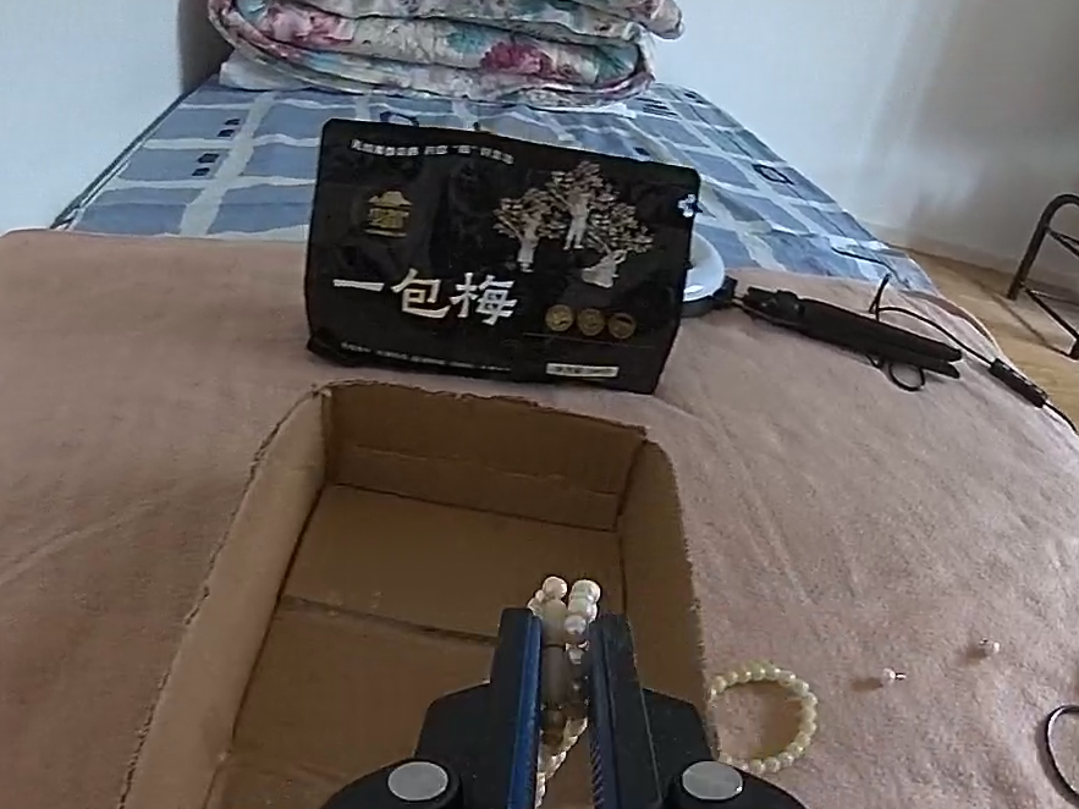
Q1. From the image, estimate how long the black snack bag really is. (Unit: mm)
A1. 232 mm.

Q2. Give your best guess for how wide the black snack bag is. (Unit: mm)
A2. 147 mm.

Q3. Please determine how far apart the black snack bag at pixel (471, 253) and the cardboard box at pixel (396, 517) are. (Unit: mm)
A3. 174 mm.

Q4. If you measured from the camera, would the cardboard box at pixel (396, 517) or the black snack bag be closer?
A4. The cardboard box.

